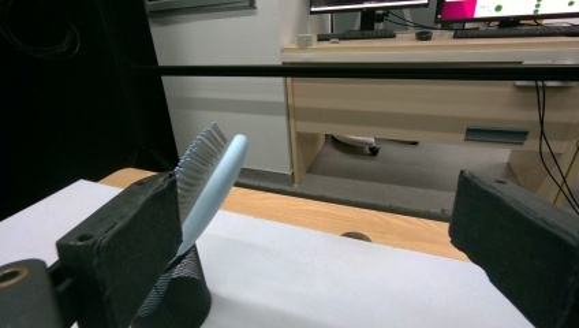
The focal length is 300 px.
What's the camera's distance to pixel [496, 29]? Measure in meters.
1.24
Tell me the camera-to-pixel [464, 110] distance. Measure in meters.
1.21
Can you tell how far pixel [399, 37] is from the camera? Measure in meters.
1.35
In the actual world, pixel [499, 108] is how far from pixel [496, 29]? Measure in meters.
0.37
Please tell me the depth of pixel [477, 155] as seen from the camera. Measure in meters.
1.86
